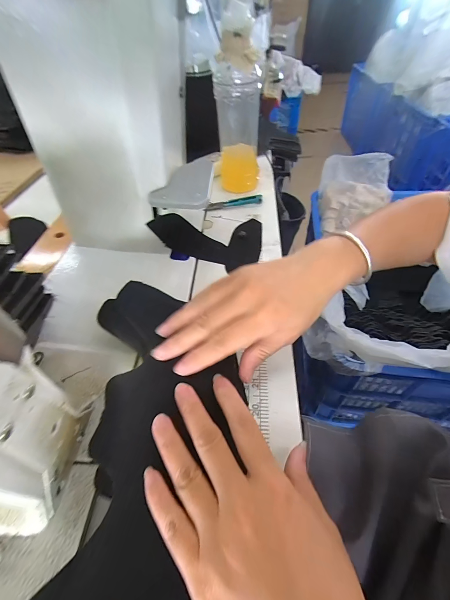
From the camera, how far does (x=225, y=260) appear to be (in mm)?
378

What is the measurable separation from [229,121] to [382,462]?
529mm

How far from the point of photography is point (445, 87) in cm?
152.3

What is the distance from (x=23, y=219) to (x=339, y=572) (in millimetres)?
587

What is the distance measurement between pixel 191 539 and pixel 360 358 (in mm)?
442

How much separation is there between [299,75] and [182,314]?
2.641m

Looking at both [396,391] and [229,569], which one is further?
[396,391]

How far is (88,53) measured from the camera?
0.683ft

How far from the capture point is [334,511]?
0.309m

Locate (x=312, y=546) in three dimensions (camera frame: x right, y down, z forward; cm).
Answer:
(4.3, 12.1, 13.8)

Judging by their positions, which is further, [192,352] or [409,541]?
[409,541]

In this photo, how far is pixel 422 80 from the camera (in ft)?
5.150

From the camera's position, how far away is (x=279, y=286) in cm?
20.6

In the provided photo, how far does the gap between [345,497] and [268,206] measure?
417 millimetres

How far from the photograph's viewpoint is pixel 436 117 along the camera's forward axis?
1.486 m

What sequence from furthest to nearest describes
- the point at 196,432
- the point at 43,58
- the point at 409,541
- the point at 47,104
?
the point at 409,541 > the point at 47,104 > the point at 43,58 > the point at 196,432

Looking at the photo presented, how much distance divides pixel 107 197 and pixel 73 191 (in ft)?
0.122

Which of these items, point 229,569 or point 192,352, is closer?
point 229,569

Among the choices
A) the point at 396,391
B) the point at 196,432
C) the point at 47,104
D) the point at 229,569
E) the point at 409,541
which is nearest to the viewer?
the point at 229,569

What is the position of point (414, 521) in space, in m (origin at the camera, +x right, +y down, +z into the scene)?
(0.199, 0.232, 0.292)

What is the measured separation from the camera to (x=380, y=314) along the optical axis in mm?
659

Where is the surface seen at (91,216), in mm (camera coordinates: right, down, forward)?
(-167, -105, 335)

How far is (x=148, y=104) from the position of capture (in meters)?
0.255
